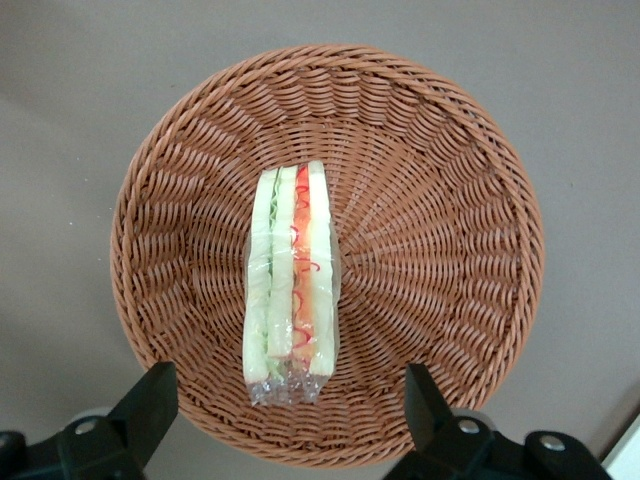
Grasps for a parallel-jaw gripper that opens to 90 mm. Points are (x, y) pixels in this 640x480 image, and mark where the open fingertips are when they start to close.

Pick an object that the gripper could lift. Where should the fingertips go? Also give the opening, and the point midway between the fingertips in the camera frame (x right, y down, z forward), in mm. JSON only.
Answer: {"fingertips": [[230, 296], [355, 294]], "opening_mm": 71, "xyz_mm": [-17, 28, 220]}

